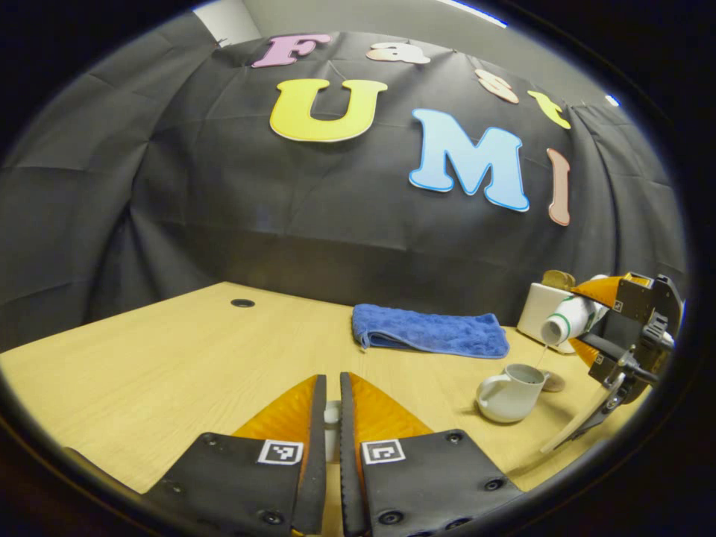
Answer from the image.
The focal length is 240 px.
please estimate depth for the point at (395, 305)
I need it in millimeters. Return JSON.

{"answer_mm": 608}

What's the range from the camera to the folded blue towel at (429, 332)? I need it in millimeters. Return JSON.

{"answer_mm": 423}

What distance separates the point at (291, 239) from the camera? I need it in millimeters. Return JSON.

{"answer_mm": 562}

